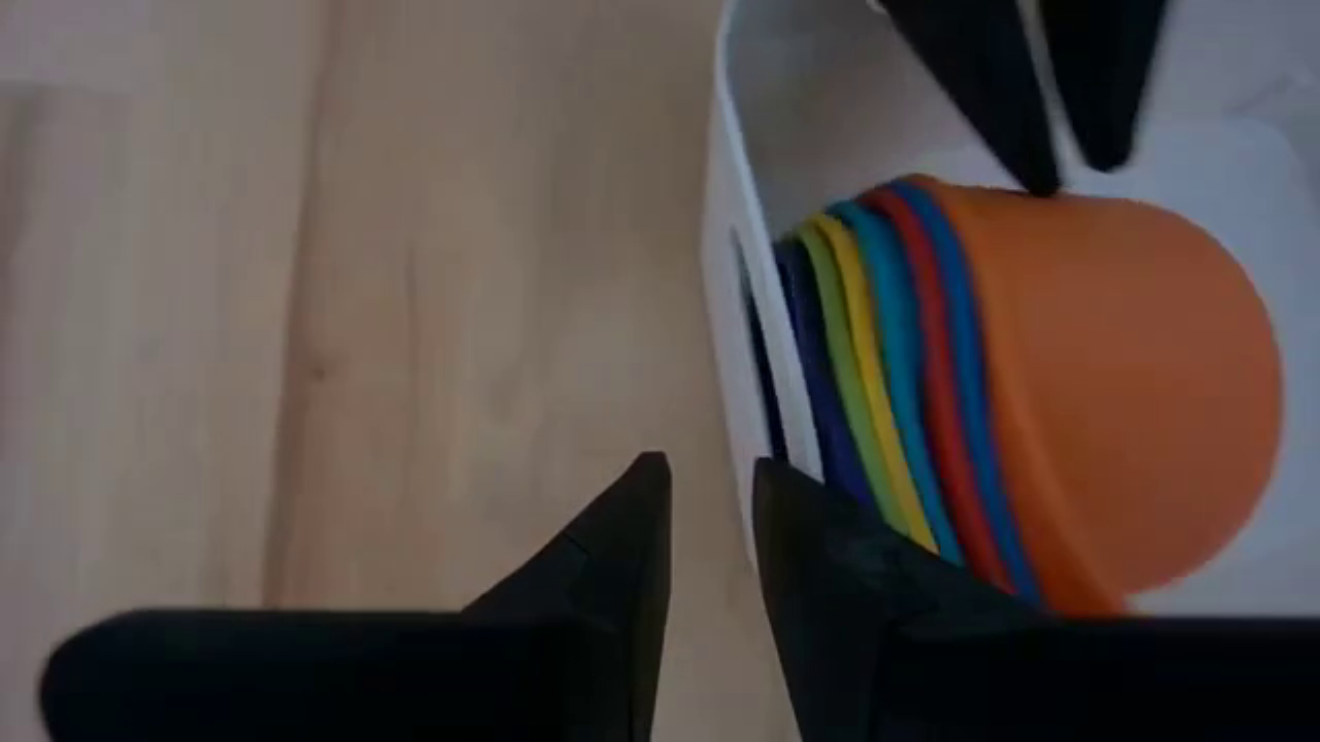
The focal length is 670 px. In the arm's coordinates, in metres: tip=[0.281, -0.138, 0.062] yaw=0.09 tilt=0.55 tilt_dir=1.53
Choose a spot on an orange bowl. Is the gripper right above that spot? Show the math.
Orange bowl: pixel (1135, 380)
Spot straight below the gripper: (684, 500)
Offset right in the image ≈ 0.063 m
Offset up in the image ≈ 0.016 m
Image right, in the arm's axes = (cos(yaw), sin(yaw)) = (cos(0.09), sin(0.09)) = (0.996, 0.090)
Image up, in the arm's axes = (-sin(yaw), cos(yaw)) = (-0.090, 0.996)
Move = offset right × image right + offset up × image up = 0.063 × (0.996, 0.090) + 0.016 × (-0.090, 0.996) = (0.061, 0.022) m
New position = tip + move = (0.281, -0.138) + (0.061, 0.022) = (0.342, -0.116) m
Distance to move = √(0.061² + 0.022²) = 0.065 m
Lined up (within 0.02 m)? 0.065 ≥ 0.02, so no
